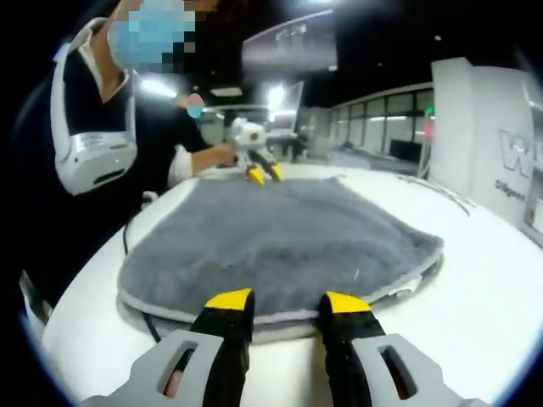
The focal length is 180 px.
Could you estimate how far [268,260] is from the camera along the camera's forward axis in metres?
0.154

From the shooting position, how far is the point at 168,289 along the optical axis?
11.1 cm

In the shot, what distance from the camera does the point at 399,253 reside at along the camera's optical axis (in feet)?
0.506

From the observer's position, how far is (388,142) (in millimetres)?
3474

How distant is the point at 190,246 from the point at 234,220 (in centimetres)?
7.1

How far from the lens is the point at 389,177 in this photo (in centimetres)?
69.1

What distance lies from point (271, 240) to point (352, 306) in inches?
4.47

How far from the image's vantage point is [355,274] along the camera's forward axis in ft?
0.453

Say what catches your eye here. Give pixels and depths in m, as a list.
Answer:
- towel (280, 236): 0.189 m

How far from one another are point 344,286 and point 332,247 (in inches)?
1.94

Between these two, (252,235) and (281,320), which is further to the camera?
(252,235)

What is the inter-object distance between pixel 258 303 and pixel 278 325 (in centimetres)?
2.1

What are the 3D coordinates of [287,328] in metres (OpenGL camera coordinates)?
(0.003, -0.076, -0.098)

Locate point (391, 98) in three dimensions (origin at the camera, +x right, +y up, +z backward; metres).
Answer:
(2.527, 2.600, -2.991)

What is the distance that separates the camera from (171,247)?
0.161m

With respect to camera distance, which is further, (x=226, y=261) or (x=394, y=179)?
(x=394, y=179)

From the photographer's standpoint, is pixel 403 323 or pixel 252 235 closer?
pixel 403 323

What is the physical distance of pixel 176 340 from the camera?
0.167 ft
